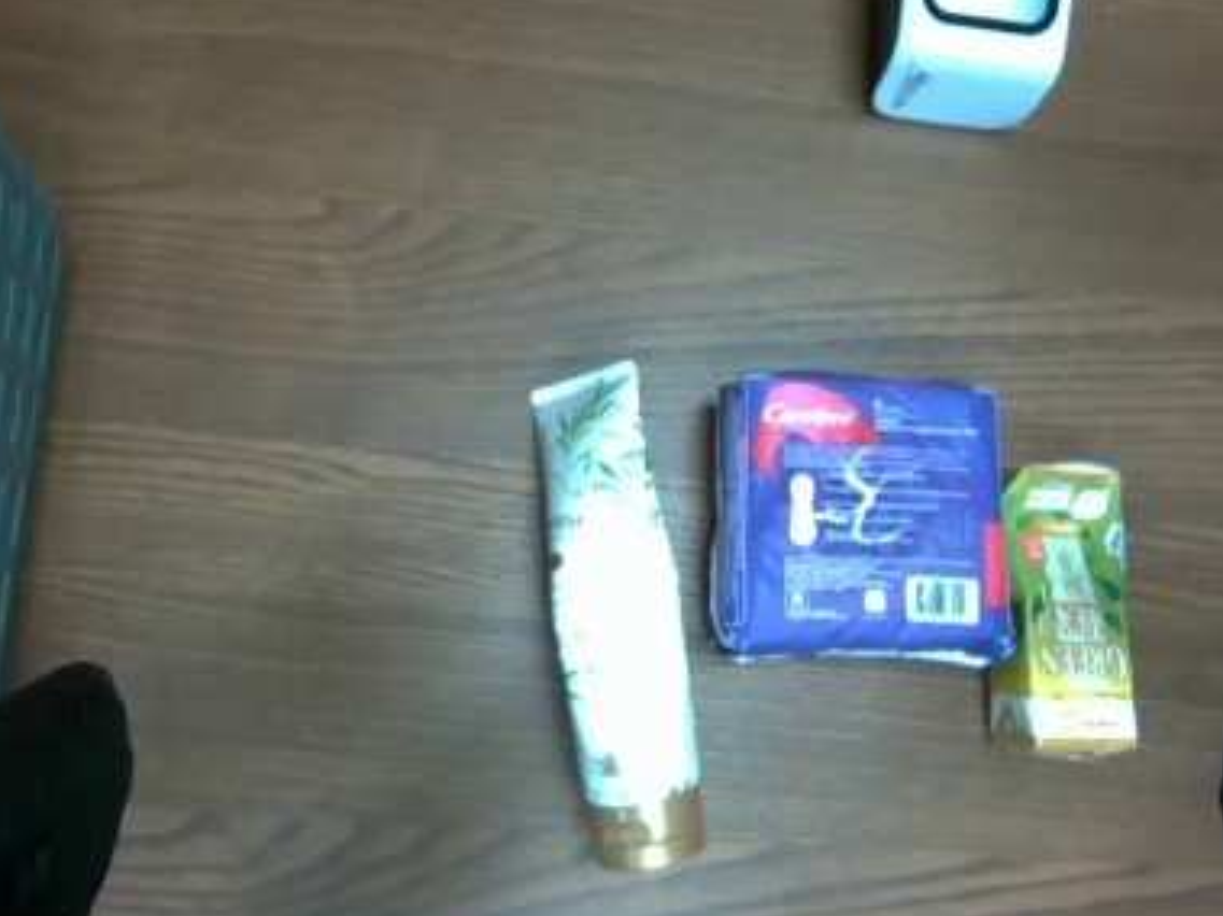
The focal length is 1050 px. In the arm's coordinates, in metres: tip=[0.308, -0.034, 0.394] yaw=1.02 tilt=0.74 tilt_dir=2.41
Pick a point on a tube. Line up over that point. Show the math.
Tube: pixel (608, 543)
Spot straight below the gripper: (507, 658)
Offset right in the picture ≈ 0.038 m
Offset up in the picture ≈ 0.048 m
Picture right, in the arm's axes = (cos(yaw), sin(yaw)) = (cos(1.02), sin(1.02)) = (0.523, 0.852)
Picture up, in the arm's axes = (-sin(yaw), cos(yaw)) = (-0.852, 0.523)
Move = offset right × picture right + offset up × picture up = 0.038 × (0.523, 0.852) + 0.048 × (-0.852, 0.523) = (-0.021, 0.057) m
Target = tip + move = (0.308, -0.034) + (-0.021, 0.057) = (0.287, 0.023) m
Distance to move = √((-0.021)² + 0.057²) = 0.061 m
Lined up before moving (within 0.02 m)? 0.061 ≥ 0.02, so no
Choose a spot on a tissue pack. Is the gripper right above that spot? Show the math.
Tissue pack: pixel (859, 540)
Spot straight below the gripper: (507, 658)
Offset right in the picture ≈ 0.148 m
Offset up in the picture ≈ 0.052 m
Picture right, in the arm's axes = (cos(yaw), sin(yaw)) = (cos(1.02), sin(1.02)) = (0.523, 0.852)
Picture up, in the arm's axes = (-sin(yaw), cos(yaw)) = (-0.852, 0.523)
Move = offset right × picture right + offset up × picture up = 0.148 × (0.523, 0.852) + 0.052 × (-0.852, 0.523) = (0.033, 0.153) m
Target = tip + move = (0.308, -0.034) + (0.033, 0.153) = (0.341, 0.119) m
Distance to move = √(0.033² + 0.153²) = 0.157 m
Lined up (within 0.02 m)? 0.157 ≥ 0.02, so no
